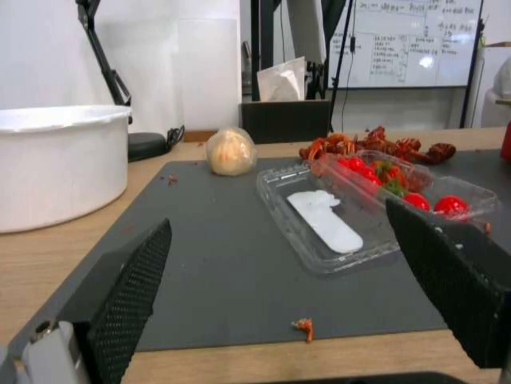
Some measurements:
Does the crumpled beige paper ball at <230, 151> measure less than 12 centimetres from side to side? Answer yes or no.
yes
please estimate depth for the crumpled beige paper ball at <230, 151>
43.1 centimetres.
